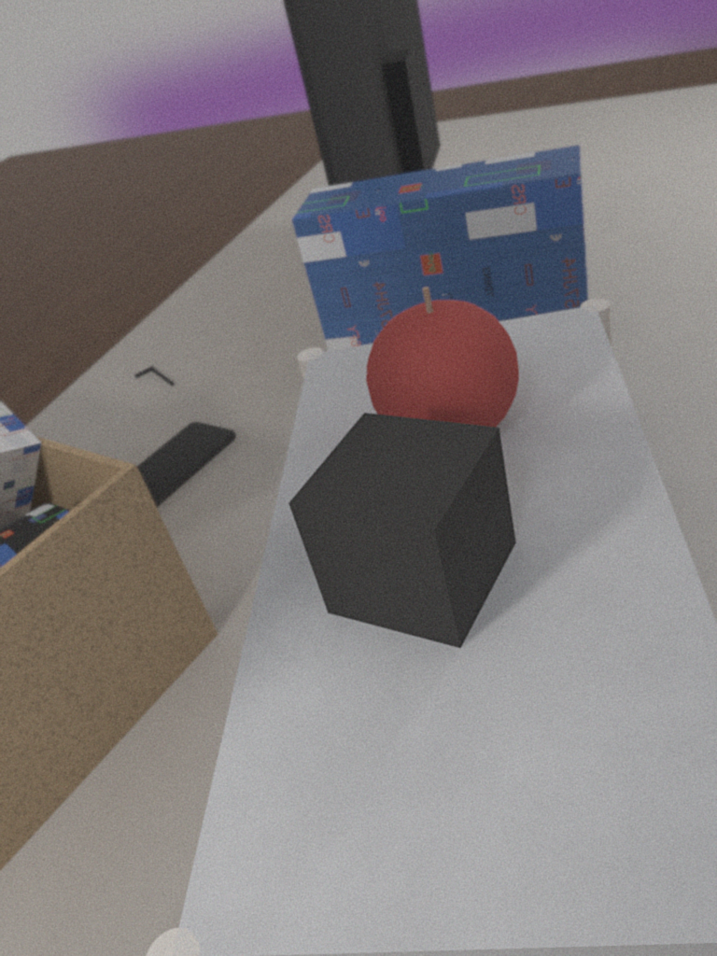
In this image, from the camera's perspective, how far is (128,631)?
55.9cm

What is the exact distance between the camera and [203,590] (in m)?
0.681

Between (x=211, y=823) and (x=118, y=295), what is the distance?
314.5 centimetres

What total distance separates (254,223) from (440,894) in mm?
1367

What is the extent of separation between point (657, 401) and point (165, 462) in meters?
0.492

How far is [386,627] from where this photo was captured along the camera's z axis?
10.71 inches

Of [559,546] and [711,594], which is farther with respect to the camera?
[711,594]

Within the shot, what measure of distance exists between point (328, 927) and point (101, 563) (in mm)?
371

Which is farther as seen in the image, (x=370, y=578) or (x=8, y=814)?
(x=8, y=814)

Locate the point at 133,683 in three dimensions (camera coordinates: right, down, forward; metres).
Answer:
(-0.160, 0.147, 0.572)

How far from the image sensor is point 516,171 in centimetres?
50.0

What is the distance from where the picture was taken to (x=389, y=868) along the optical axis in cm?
20.7

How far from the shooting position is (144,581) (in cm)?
56.1

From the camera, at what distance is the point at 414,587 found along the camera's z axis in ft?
0.821

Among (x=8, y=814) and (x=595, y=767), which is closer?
(x=595, y=767)

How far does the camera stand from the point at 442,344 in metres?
0.309

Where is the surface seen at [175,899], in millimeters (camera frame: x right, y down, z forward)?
(-107, 247, 470)

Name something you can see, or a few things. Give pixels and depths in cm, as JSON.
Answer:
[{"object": "phone", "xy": [182, 458], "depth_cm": 84.0}]
